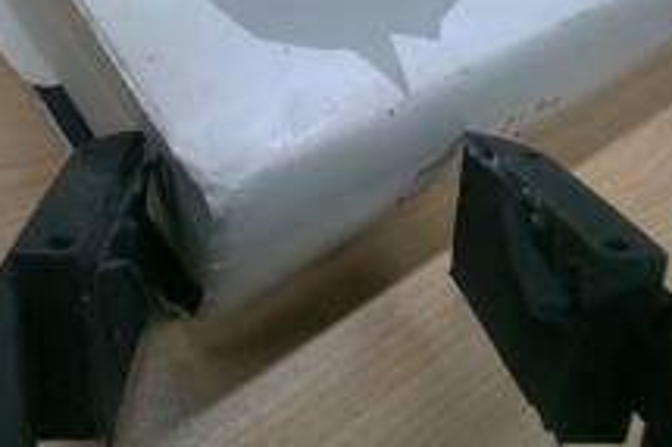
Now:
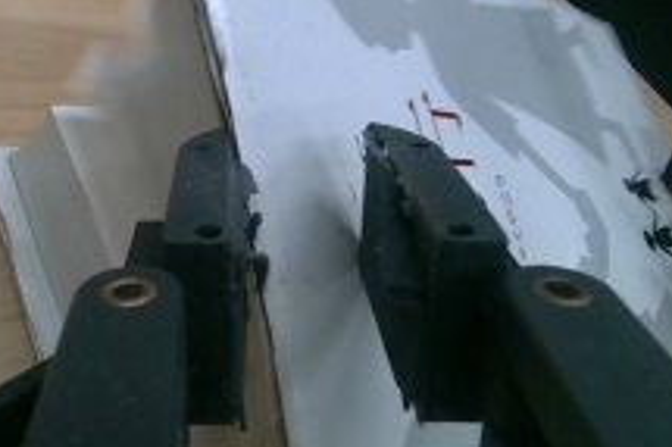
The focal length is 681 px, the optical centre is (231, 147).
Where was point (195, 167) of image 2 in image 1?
on the gripper
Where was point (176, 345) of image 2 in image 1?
on the gripper
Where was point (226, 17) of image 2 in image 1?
out of view
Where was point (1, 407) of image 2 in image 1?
on the gripper
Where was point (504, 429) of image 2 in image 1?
on the gripper
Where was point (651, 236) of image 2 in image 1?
out of view
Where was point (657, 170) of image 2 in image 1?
out of view
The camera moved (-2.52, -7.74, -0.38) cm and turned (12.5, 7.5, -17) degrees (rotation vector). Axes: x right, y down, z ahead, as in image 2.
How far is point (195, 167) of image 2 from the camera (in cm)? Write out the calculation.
Same point in image 1: it moves with the camera, so can't triangulate
Estimated depth: about 9.5 cm
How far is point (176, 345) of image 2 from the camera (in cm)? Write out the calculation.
Same point in image 1: it moves with the camera, so can't triangulate
Estimated depth: about 6.2 cm
